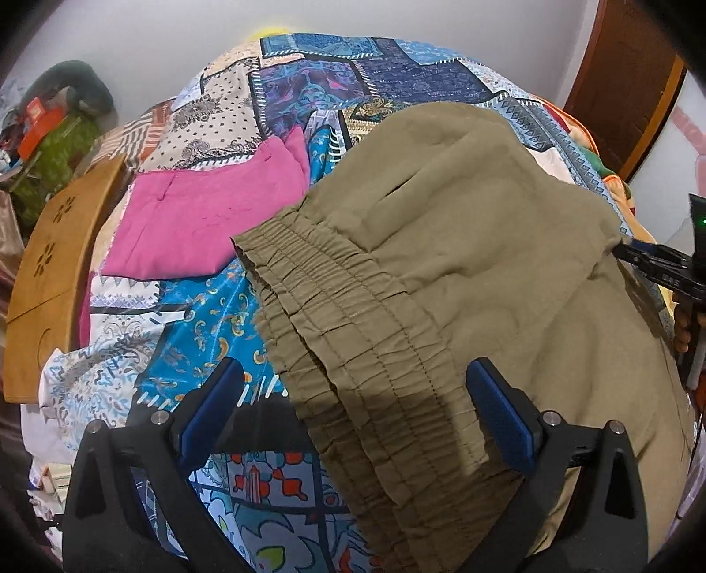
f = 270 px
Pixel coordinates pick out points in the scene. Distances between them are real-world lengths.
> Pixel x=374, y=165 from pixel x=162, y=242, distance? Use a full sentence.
From pixel x=374, y=165 to pixel x=162, y=242 it is 21.8 centimetres.
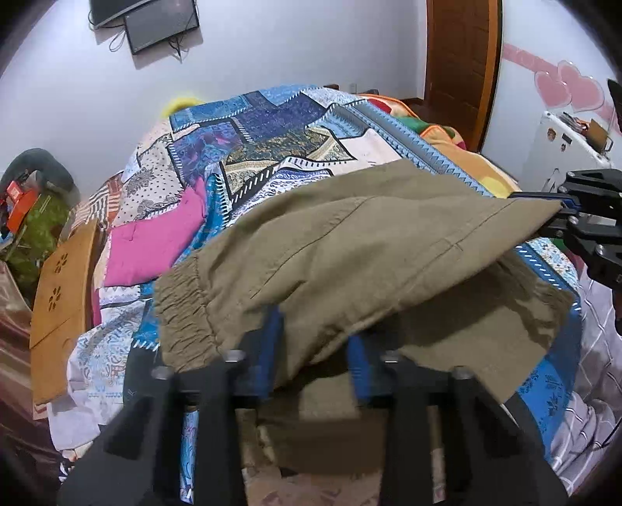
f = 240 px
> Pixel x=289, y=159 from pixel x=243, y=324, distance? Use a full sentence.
From pixel x=289, y=159 to pixel x=243, y=324 it is 27.4 centimetres.
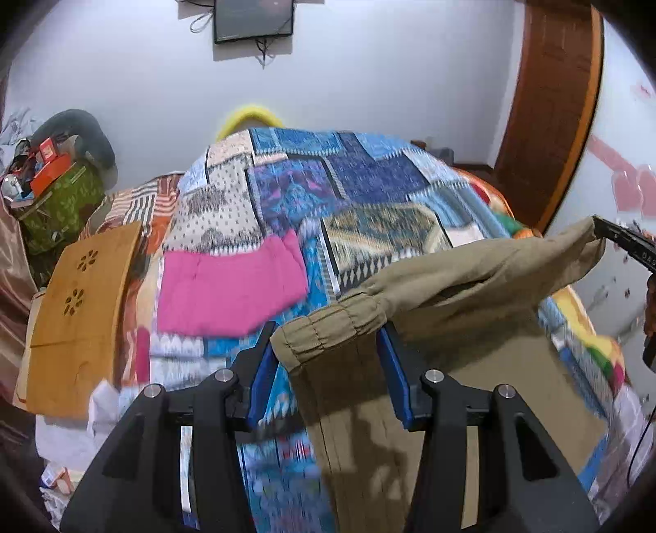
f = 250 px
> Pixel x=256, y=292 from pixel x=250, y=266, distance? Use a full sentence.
From pixel x=256, y=292 to pixel x=250, y=266 it is 6.5 centimetres.
